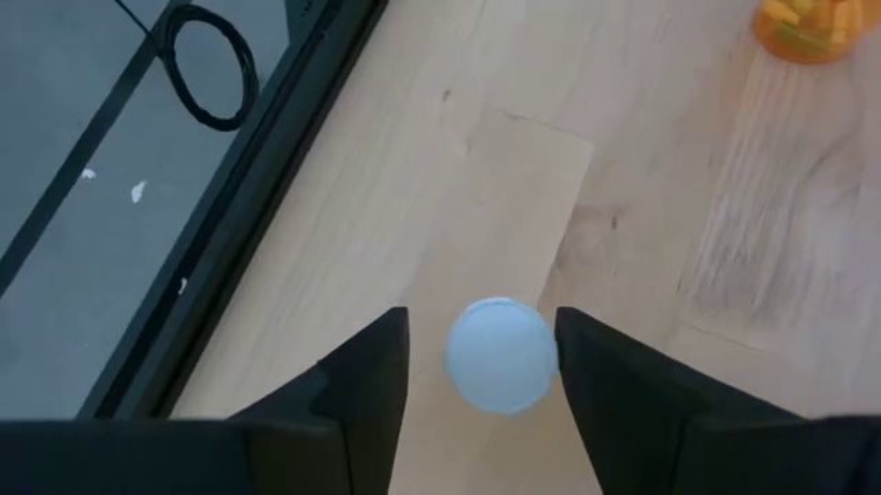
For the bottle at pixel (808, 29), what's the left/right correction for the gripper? Right: 12.7 centimetres.
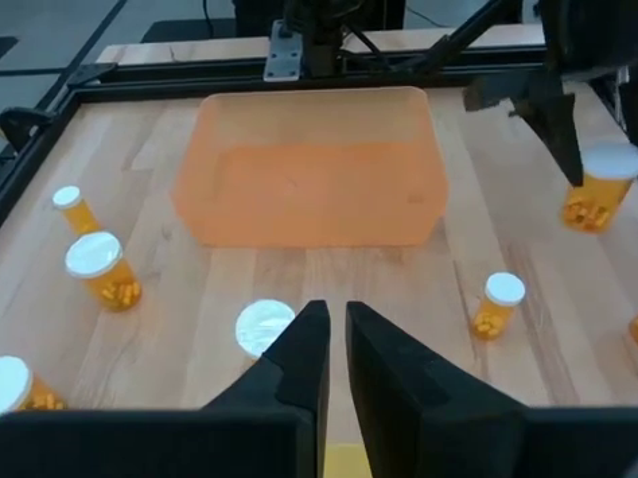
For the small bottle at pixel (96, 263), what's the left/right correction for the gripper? Left: 17.6 centimetres.
